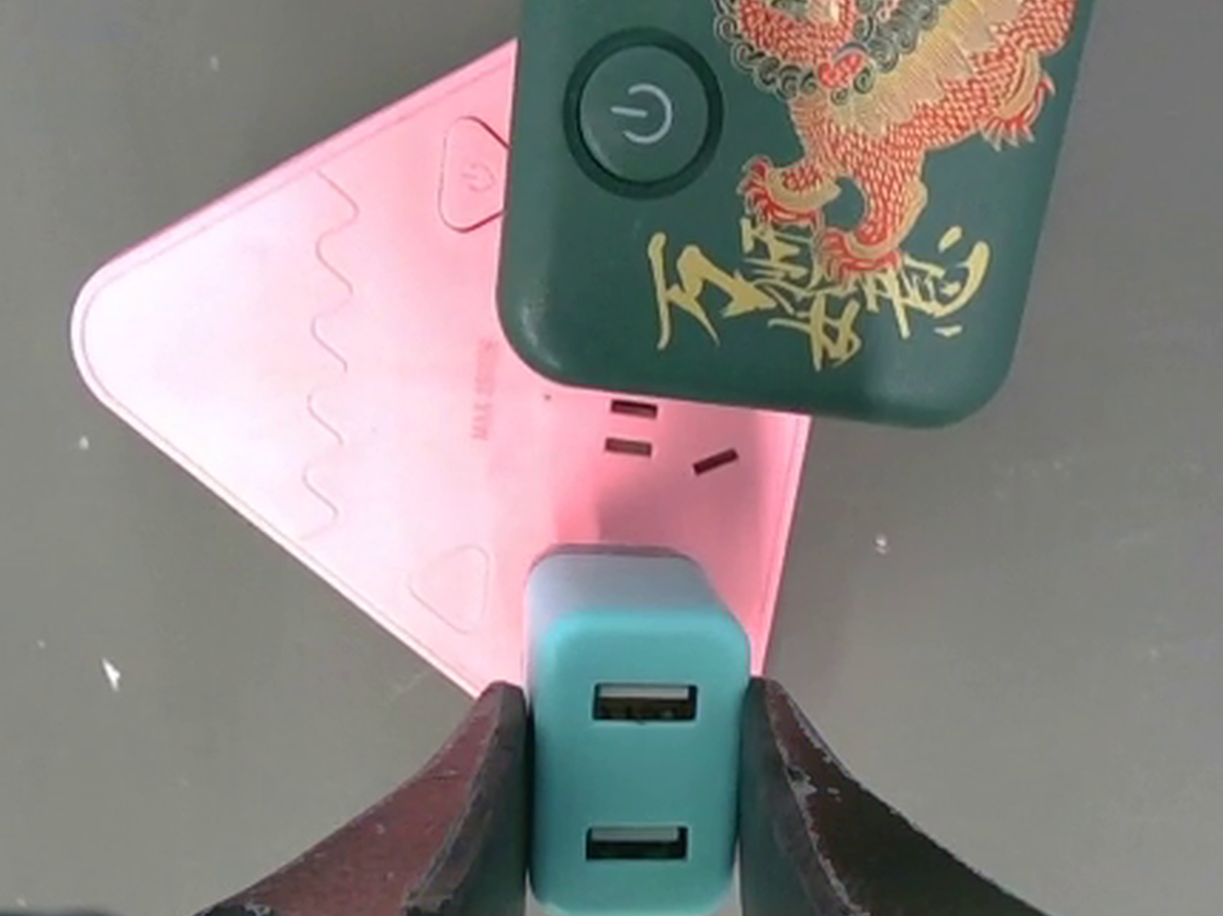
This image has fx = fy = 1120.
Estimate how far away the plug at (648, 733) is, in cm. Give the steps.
Real size ≈ 2.4 cm
Edges: (533, 733), (740, 733)
Size in pixels = 740 - 533 = 207 px
Depth = focal length × real size / size in pixels = 1120 × 2.4 / 207 = 13.0 cm
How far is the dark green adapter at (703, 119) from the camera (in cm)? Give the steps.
Real size ≈ 6.1 cm
Edges: (512, 102), (1059, 151)
Size in pixels = √((1059 - 512)² + (151 - 102)²) = 549 px
Depth = focal length × real size / size in pixels = 1120 × 6.1 / 549 = 12.4 cm
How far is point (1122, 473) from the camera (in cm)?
20.4
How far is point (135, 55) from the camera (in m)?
0.205
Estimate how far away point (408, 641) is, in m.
0.196
